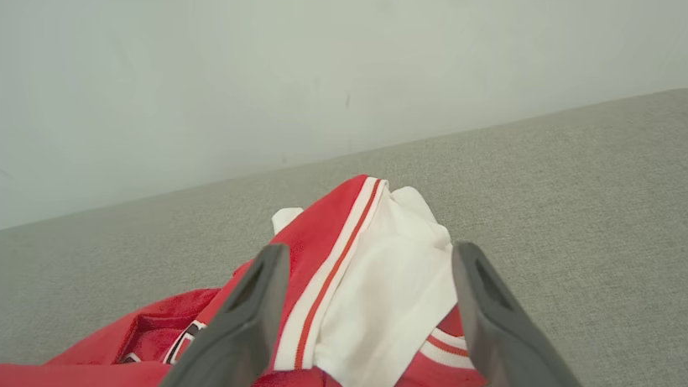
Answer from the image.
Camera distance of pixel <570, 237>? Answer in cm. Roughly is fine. 25
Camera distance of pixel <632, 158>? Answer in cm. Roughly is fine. 30
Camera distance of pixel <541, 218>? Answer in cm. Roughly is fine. 27
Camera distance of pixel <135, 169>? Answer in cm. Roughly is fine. 66
